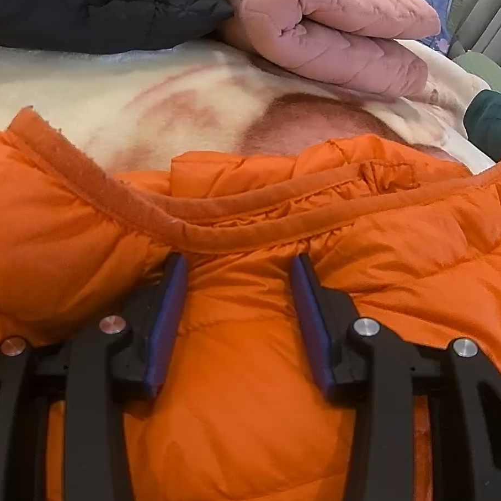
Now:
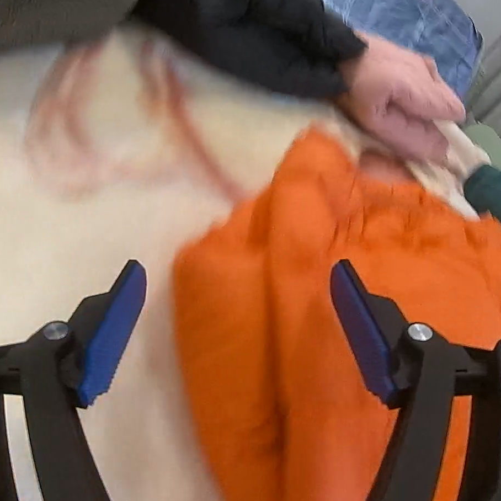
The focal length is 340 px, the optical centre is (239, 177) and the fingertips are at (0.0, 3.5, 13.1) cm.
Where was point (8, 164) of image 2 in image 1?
out of view
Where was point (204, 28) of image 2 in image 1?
out of view
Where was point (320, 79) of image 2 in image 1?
[171, 10]
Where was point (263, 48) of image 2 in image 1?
out of view
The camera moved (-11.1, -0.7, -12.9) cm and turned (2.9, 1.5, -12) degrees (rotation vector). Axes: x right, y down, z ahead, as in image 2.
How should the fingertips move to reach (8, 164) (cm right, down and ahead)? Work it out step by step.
In image 1: out of view, so can't triangulate
Depth by eye ~ 15.2 cm
Right of the camera ~ -12.4 cm
Down from the camera ~ -0.7 cm
From the fingertips = (right, down, depth) - fingertips = (-12.4, -0.7, 15.2) - (0.0, 3.5, 13.1) = (-12.4, -4.2, 2.1) cm
Between the fingers? no
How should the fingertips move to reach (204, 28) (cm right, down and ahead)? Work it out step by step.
In image 1: out of view, so can't triangulate
Depth by eye ~ 24.2 cm
Right of the camera ~ -2.7 cm
Down from the camera ~ -11.4 cm
From the fingertips = (right, down, depth) - fingertips = (-2.7, -11.4, 24.2) - (0.0, 3.5, 13.1) = (-2.7, -14.9, 11.1) cm
Between the fingers? no
